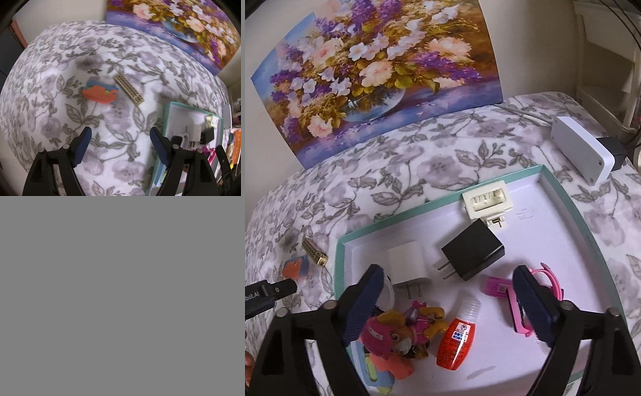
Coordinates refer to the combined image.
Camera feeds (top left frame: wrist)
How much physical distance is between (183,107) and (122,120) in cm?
14.6

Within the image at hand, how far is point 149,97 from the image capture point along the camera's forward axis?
202 millimetres

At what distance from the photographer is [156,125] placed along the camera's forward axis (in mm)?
186

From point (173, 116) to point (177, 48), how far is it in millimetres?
287

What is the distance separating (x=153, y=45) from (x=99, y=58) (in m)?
0.191

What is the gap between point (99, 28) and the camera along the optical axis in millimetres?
276

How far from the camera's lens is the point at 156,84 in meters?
0.211

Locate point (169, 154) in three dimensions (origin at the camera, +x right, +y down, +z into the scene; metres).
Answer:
(0.043, 0.044, 0.063)

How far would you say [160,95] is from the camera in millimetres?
205

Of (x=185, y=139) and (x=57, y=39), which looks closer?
(x=185, y=139)

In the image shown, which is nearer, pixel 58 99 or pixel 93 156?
pixel 93 156

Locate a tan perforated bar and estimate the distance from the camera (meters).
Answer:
[129, 89], 0.190 meters

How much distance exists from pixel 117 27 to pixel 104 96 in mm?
315

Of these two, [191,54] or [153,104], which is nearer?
[153,104]

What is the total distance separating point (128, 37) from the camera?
0.261 m

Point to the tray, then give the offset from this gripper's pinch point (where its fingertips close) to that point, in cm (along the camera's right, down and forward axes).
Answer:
[165, 120], offset (9.2, 0.0, 3.8)

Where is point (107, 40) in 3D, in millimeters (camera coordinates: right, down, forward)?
(-42, -205, 251)

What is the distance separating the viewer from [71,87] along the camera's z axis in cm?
19.9

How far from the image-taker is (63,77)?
205mm
